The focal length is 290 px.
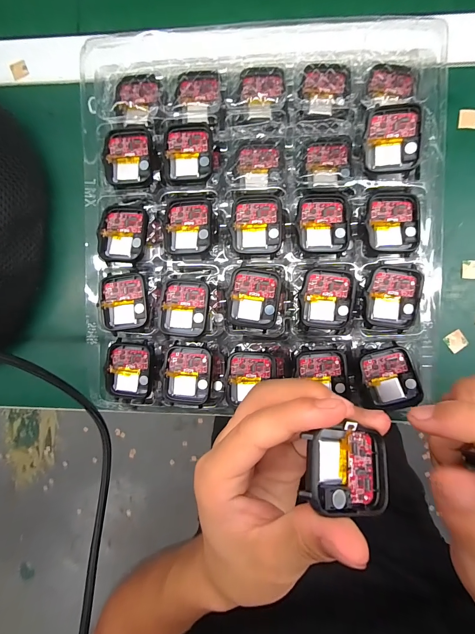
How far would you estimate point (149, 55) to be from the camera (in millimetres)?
223

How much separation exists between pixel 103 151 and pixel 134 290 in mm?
111

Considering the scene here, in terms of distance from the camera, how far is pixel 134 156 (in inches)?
8.85

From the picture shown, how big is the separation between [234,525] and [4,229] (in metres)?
0.267

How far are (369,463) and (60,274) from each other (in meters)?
0.297

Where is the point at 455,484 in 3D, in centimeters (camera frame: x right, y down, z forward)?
(9.3, 7.2, 12.3)

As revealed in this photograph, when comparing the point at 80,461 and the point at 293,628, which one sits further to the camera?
the point at 80,461

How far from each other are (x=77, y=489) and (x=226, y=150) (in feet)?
3.977

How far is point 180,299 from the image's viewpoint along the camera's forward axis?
0.221 meters

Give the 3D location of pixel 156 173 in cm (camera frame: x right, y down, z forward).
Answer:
(-6.2, -10.9, 21.9)

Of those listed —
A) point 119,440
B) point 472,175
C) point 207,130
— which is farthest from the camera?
point 119,440

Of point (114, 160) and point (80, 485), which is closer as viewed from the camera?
point (114, 160)

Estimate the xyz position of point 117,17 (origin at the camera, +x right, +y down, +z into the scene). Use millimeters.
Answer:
(-333, -831, 799)

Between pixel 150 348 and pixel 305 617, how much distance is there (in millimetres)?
324

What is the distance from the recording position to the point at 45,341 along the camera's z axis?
0.287 meters

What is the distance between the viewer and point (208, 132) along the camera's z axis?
0.218 m

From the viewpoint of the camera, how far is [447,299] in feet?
0.795

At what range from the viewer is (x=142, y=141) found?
0.730 ft

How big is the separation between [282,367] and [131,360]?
12.0 centimetres

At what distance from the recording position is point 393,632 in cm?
27.0

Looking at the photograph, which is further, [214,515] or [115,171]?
[115,171]

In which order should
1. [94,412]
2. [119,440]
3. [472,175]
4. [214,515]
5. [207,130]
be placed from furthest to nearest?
1. [119,440]
2. [472,175]
3. [207,130]
4. [94,412]
5. [214,515]

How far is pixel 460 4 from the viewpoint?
0.553 metres
